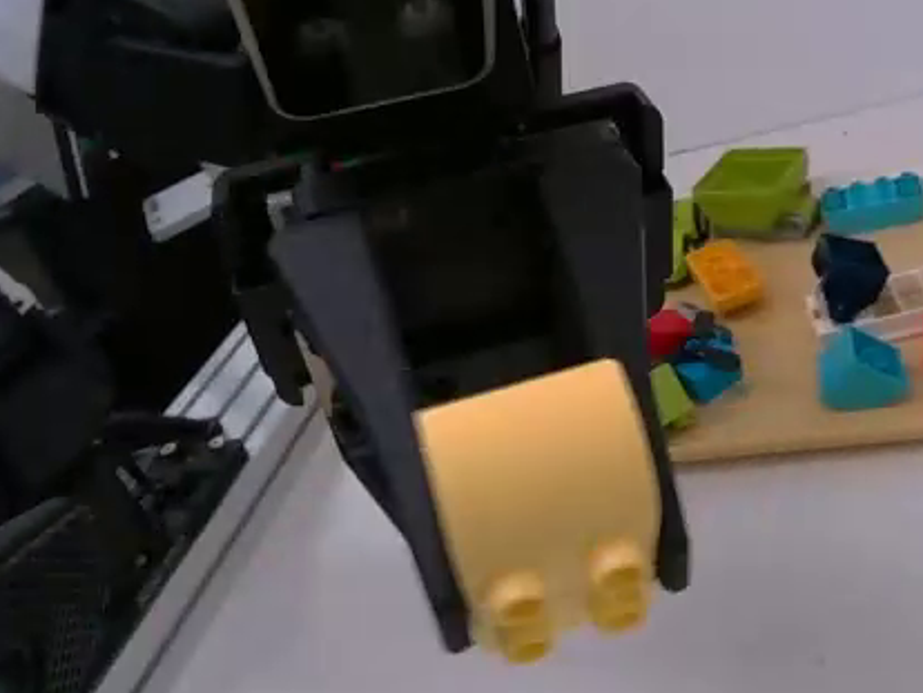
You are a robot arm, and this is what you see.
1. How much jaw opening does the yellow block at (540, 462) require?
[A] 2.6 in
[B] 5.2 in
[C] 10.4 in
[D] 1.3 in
[D]
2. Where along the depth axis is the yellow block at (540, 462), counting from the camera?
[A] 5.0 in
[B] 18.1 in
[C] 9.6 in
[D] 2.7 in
[A]
